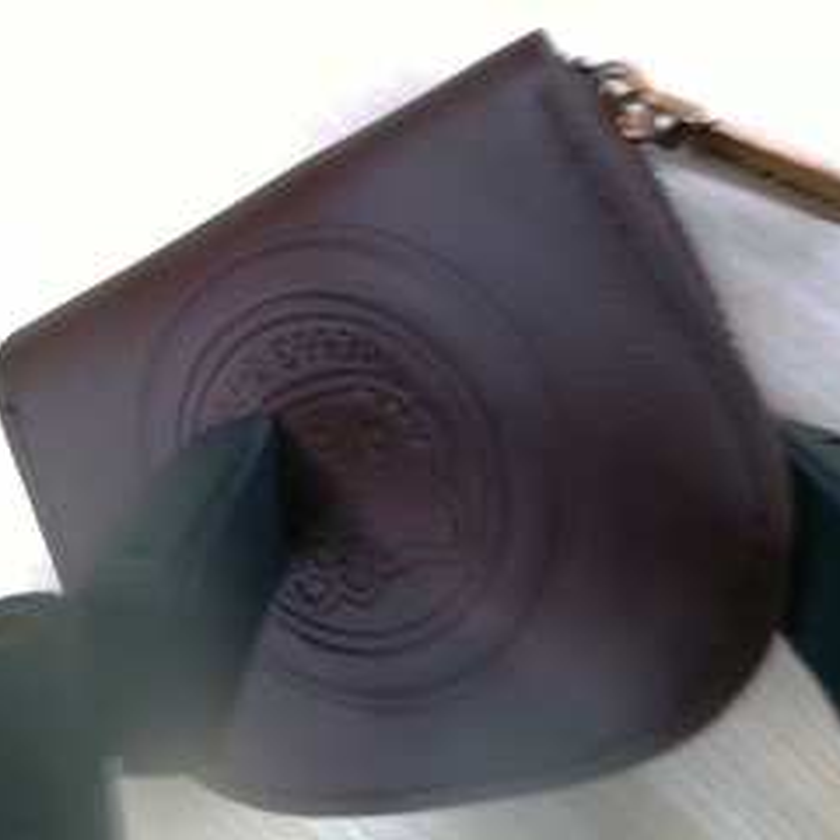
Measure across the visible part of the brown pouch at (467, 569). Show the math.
True size ≈ 8.6 cm
Edge pixels: (253, 195), (585, 776)
Size in the image = √((585 − 253)² + (776 − 195)²) = 669 px
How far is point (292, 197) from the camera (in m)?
0.095
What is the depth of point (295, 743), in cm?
11.2
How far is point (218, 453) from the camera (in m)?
0.082
